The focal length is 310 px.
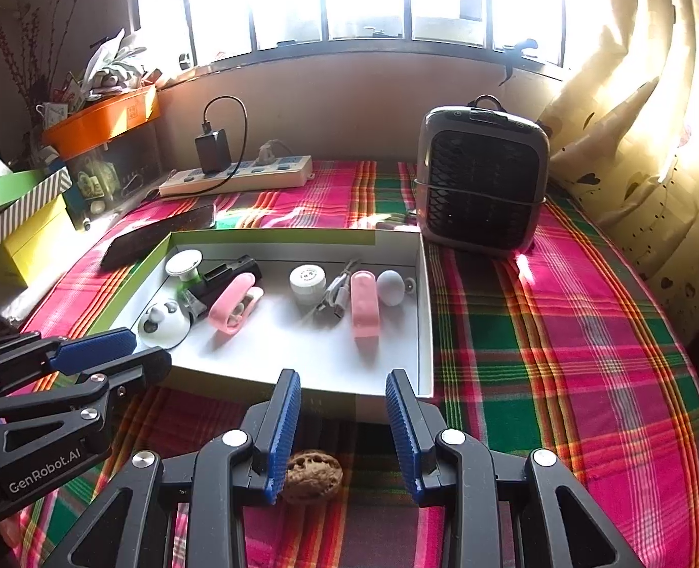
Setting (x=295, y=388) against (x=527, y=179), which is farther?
(x=527, y=179)

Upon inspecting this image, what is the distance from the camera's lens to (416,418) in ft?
0.281

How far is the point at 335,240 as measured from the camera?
0.258 m

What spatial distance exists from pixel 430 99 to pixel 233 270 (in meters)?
0.429

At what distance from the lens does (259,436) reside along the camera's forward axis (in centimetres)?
7.7

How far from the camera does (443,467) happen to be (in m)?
0.070

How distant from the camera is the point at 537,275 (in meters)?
0.258

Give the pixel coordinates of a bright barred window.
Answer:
[368,0]

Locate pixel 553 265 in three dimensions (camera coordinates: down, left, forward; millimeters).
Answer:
(-22, -209, 272)

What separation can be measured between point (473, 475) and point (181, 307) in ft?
0.753

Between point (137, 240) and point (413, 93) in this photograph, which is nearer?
point (137, 240)

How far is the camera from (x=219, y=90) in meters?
0.486

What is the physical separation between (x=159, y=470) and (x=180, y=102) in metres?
0.690

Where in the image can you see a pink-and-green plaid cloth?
(570, 365)

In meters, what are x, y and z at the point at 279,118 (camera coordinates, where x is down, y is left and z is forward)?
(-0.308, 0.126, 0.512)

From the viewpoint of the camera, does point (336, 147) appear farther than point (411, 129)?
Yes

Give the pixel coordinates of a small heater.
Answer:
(482, 188)

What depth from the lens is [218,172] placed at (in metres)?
0.441

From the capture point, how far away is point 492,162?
0.725 feet

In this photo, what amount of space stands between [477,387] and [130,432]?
0.229m
